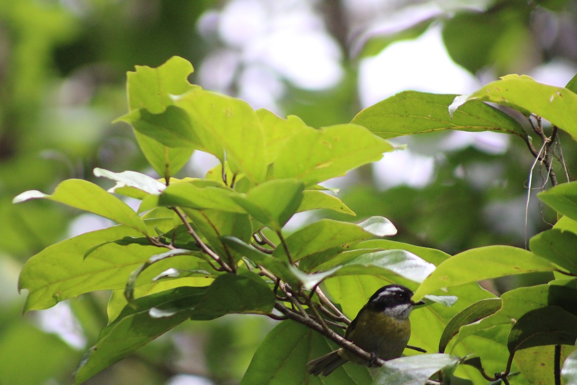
**In three-dimensional space, how far apart are the green leaf near (431, 115) and pixel (571, 284)?**
197 millimetres

**Please tell me the depth of the green leaf near (431, 115) as seen from the camera.**
808 millimetres

**Tell me how far into the scene pixel (284, 208) sits, measured from the camera.**
650 millimetres

**How far off is pixel (555, 101) from whoever took this picture?**
703 millimetres

**Estimate depth: pixel (76, 188).**
692 millimetres

**What's the depth to pixel (571, 284)?**
737 millimetres

**What is the direct line distance between pixel (555, 101) and pixel (76, 188)?**
392 millimetres

